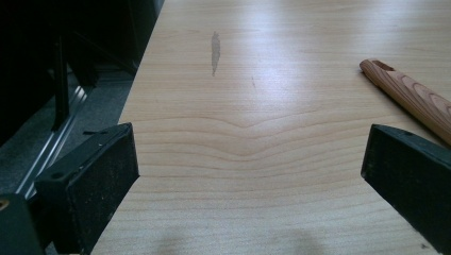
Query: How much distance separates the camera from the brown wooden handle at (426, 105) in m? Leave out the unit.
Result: 0.159
